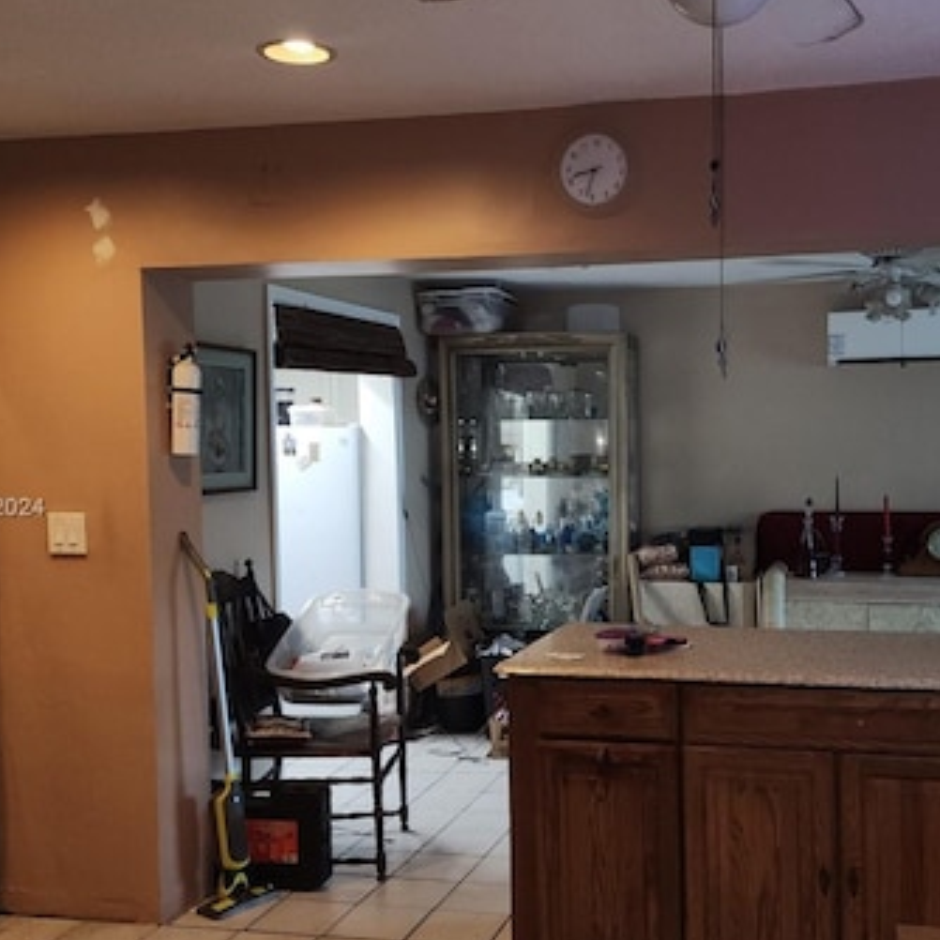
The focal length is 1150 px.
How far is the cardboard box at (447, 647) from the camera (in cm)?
420.9
